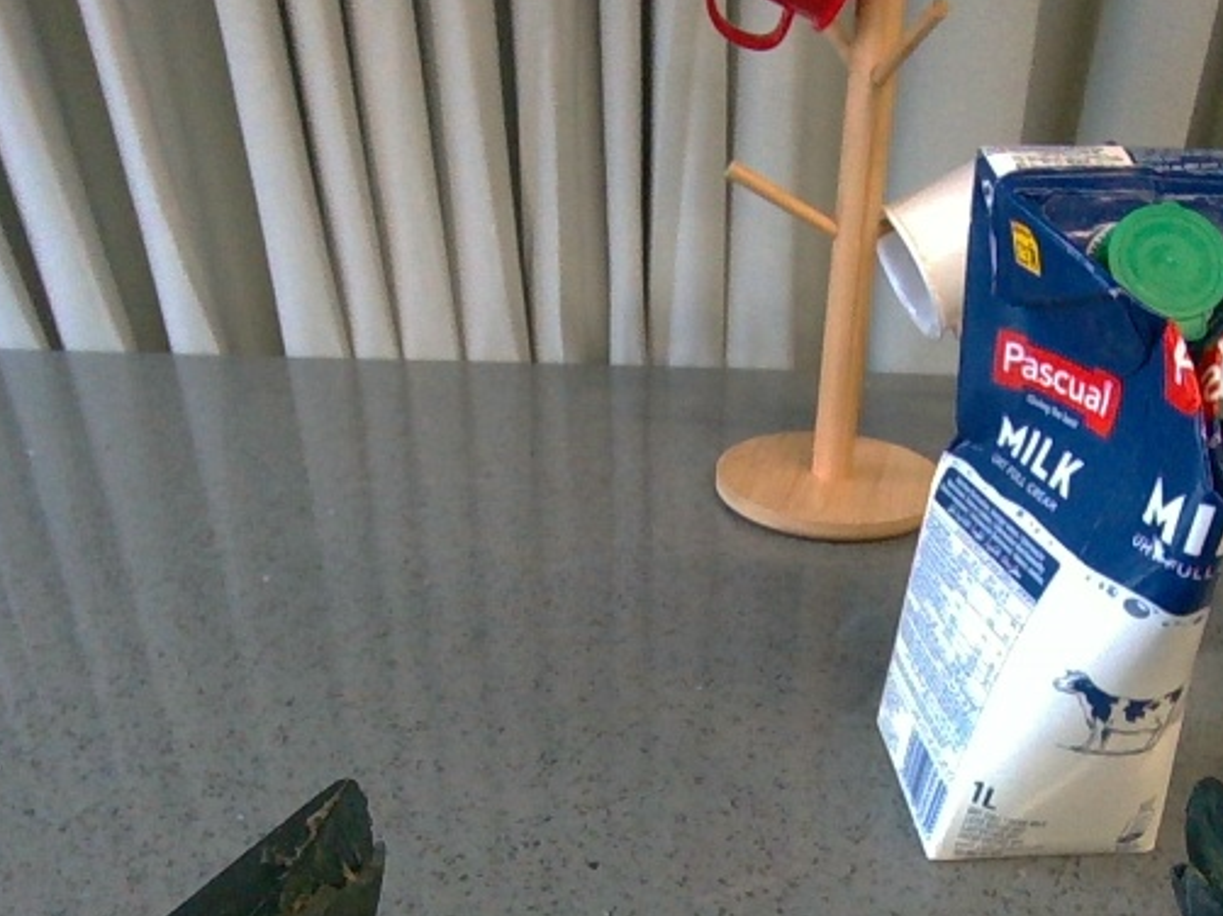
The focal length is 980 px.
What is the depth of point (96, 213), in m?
0.710
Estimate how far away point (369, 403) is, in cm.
66.0
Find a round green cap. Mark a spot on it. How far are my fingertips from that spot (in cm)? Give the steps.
Where the fingertips would meet: at (760, 794), depth ≈ 10.2 cm
Round green cap: at (1170, 257), depth ≈ 22.9 cm
Ahead = object depth - fingertip depth = 22.9 - 10.2 = 12.7 cm
Right of the fingertips ≈ 10.9 cm
Down from the fingertips ≈ -10.1 cm
Distance = √(ahead² + right² + down²) = √(12.7² + 10.9² + (-10.1)²) = 19.5 cm
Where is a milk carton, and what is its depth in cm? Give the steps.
Position in the image: (1082, 503)
Edge pixels: (1020, 855), (1144, 152)
Apparent size = √((1144 - 1020)² + (855 - 152)²) = 714 px
Physical size ≈ 19.9 cm
Distance = focal length · physical size / apparent size = 980 · 19.9 / 714 = 27.3 cm
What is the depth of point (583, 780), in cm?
33.3
